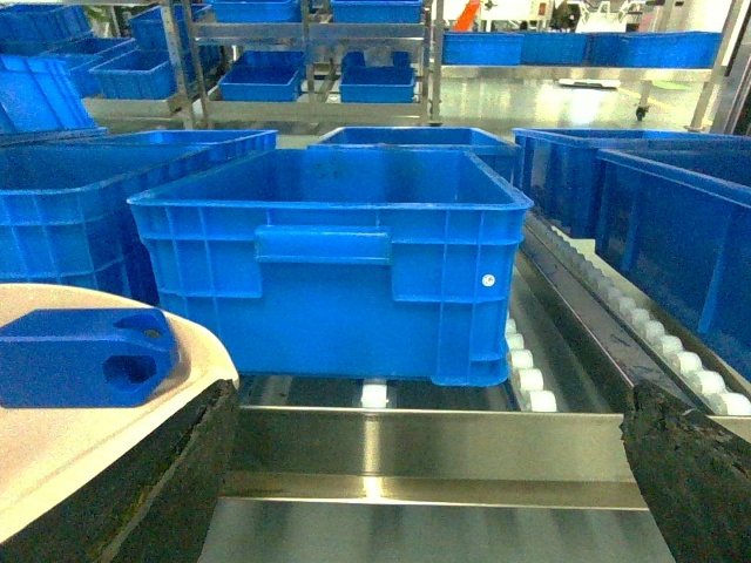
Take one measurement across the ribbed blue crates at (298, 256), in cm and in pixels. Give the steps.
Physical span ≈ 29.7 cm
Endpoints: (146, 247), (512, 270)
Span in the image = √((512 - 146)² + (270 - 247)²) = 367 px
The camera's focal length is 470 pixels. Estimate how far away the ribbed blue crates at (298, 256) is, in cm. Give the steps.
Distance = focal length · physical span / span in the image = 470 · 29.7 / 367 = 38.0 cm
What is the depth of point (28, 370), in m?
0.258
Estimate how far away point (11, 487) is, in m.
0.220
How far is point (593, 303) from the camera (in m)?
0.578
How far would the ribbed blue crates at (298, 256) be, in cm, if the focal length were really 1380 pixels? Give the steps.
Distance = focal length · physical span / span in the image = 1380 · 29.7 / 367 = 111.7 cm
